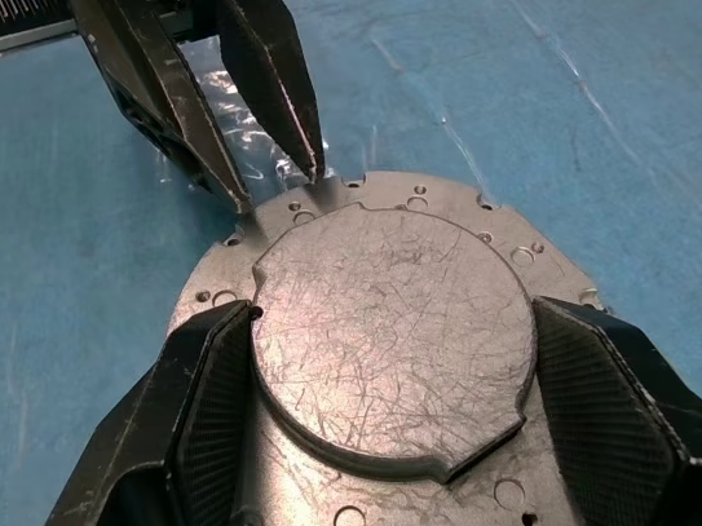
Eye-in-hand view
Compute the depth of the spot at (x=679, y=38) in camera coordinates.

208 millimeters

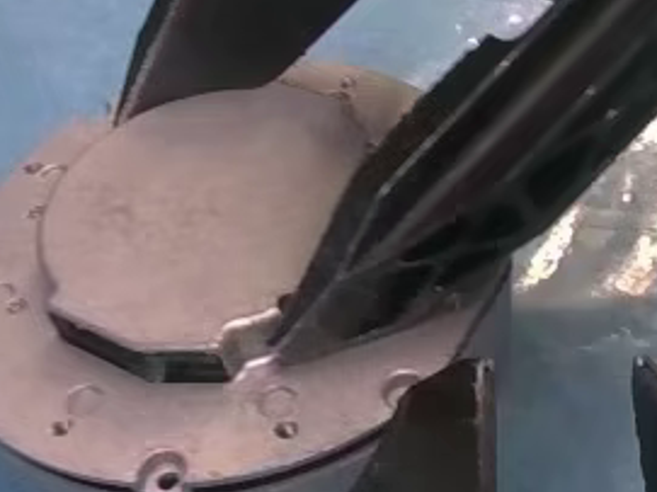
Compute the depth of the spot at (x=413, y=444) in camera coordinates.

78 millimeters

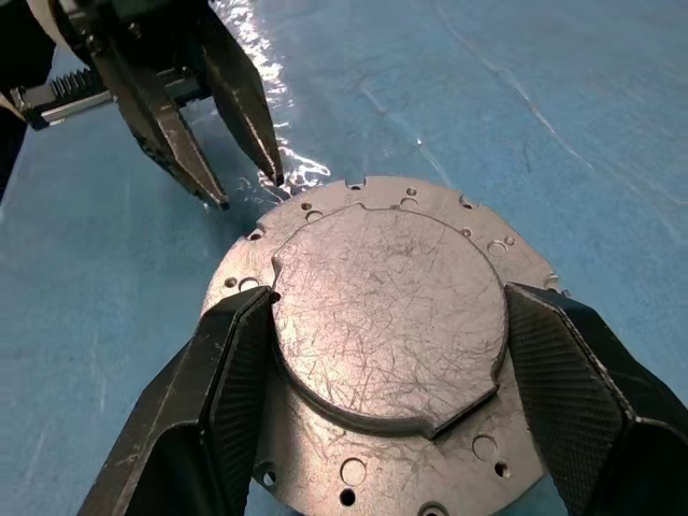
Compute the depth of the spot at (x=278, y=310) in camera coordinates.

98 millimeters

